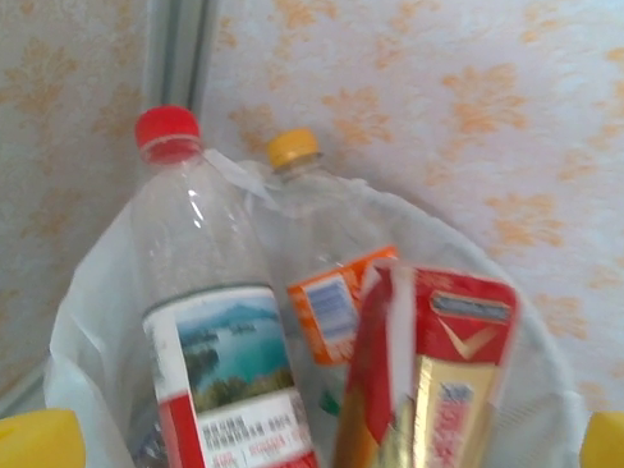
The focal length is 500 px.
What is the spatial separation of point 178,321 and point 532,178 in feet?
0.838

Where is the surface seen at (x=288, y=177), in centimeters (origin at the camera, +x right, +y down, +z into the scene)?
(-1.4, -3.4, 30.1)

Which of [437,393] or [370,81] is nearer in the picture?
[437,393]

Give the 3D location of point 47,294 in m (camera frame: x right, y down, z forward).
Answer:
(-0.237, 0.055, 0.453)

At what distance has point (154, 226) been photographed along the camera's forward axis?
0.745ft

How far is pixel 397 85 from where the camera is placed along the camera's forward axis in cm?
34.5

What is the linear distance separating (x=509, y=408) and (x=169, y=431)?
0.217 m

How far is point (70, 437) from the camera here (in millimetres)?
91

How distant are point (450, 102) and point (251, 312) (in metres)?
0.210

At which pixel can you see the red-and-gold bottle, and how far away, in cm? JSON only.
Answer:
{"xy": [434, 452], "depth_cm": 20.1}

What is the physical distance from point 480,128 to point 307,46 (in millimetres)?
134

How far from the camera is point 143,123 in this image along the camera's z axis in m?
0.247

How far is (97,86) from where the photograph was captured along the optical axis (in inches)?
14.13

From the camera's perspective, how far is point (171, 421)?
0.194 metres

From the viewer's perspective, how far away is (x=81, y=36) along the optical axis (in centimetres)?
31.8

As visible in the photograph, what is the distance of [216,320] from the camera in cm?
20.0

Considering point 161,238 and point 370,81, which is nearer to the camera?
point 161,238

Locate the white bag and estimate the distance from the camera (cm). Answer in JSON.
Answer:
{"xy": [95, 362], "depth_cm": 20.8}

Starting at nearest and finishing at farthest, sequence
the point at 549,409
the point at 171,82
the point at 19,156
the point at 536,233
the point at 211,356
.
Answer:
1. the point at 211,356
2. the point at 549,409
3. the point at 19,156
4. the point at 536,233
5. the point at 171,82

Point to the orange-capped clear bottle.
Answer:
[325,303]
